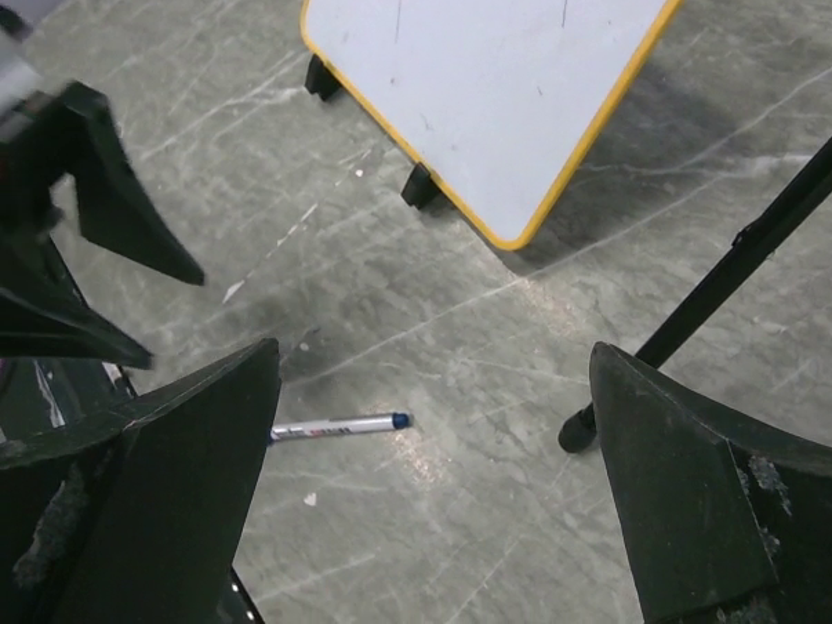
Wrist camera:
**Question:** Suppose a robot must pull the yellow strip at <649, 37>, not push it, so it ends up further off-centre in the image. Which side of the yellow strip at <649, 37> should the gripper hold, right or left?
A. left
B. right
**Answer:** B

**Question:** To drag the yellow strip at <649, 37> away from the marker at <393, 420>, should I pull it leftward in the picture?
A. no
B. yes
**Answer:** A

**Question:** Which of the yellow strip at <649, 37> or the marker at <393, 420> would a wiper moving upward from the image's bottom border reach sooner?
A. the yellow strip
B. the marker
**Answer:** B

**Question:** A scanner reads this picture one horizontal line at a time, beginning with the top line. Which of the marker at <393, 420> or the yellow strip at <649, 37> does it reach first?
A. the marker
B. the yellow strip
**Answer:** B

